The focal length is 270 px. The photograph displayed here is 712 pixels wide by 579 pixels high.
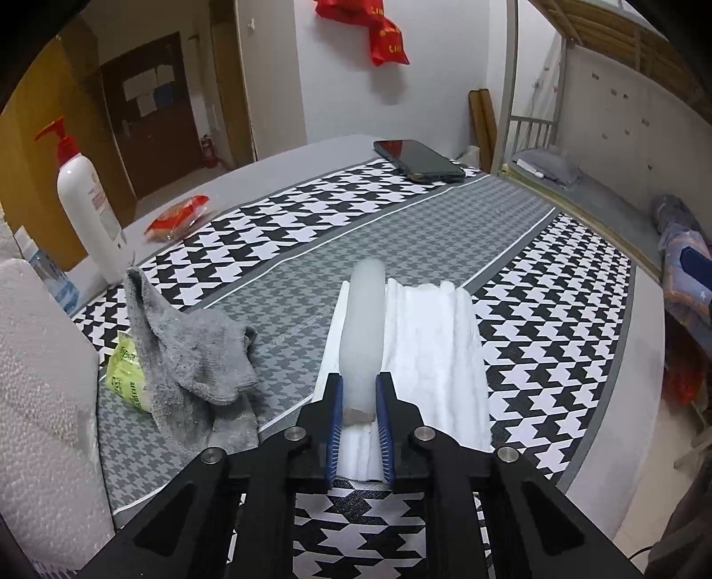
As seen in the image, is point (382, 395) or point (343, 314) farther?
point (343, 314)

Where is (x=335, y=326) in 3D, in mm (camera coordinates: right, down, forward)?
(-13, 9, 156)

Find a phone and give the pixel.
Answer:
(418,161)

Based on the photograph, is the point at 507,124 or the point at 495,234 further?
the point at 507,124

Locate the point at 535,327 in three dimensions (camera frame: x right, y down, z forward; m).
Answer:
(0.118, 0.012, 0.156)

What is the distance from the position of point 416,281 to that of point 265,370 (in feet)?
0.375

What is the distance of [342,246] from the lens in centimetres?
21.5

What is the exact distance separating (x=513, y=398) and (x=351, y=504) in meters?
0.099

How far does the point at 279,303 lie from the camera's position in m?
0.177

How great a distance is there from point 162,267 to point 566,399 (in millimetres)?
339

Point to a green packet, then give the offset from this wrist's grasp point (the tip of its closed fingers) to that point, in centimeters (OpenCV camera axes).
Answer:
(127,374), offset (-12.5, 0.0, -2.4)

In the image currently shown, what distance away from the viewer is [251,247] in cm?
22.2

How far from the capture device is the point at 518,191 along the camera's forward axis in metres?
0.293

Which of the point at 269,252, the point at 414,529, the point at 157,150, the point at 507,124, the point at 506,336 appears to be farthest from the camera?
the point at 157,150

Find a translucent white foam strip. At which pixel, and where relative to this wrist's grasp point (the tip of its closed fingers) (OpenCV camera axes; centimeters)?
[363,330], offset (0.3, -2.4, 1.1)

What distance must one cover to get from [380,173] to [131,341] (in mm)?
317

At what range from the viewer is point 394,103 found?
1203 millimetres

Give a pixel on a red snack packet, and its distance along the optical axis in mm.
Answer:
[178,218], 233 mm

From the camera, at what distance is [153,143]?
215.5 cm

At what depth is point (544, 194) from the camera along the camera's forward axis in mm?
959

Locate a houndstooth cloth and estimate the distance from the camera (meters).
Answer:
(392, 241), 0.217 meters

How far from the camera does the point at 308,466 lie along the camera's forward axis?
0.067 metres

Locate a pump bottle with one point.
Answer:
(91,209)
